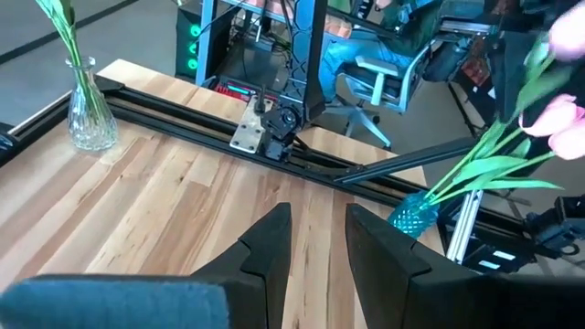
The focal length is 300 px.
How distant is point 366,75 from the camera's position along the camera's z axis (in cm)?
182.2

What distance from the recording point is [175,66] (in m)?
2.304

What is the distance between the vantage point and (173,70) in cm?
225.8

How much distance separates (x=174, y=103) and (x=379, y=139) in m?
1.959

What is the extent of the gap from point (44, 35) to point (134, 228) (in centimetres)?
256.0

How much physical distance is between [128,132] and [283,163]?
0.288 metres

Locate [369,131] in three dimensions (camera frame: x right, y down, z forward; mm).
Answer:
(604, -289, 2378)

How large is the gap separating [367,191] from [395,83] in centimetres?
140.6

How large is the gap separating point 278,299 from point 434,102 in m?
3.655

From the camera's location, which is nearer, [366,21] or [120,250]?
[120,250]

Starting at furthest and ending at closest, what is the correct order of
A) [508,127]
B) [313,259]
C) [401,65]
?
[401,65]
[313,259]
[508,127]

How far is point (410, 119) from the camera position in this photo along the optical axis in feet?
9.334

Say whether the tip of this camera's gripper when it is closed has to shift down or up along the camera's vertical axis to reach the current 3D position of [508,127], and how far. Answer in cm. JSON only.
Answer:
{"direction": "up", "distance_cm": 6.1}

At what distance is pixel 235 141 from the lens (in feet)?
1.854

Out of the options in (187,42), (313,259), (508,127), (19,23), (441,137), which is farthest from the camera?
(441,137)

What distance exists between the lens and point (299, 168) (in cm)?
57.6

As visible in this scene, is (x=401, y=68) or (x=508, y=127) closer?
(x=508, y=127)

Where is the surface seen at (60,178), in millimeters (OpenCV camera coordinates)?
(-343, 17, 430)

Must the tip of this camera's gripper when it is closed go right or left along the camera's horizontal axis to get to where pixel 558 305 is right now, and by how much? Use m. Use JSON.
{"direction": "right", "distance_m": 0.022}

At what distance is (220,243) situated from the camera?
0.436 meters

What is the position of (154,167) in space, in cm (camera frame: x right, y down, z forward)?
(-23.4, 0.1, 49.6)

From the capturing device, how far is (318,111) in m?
0.503

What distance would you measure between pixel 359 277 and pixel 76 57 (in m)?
0.466

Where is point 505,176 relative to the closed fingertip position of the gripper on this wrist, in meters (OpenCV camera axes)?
(0.227, -0.008, 0.220)

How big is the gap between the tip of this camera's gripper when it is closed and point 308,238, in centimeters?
39.2

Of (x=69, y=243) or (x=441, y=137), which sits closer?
(x=69, y=243)

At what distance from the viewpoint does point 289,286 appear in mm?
422
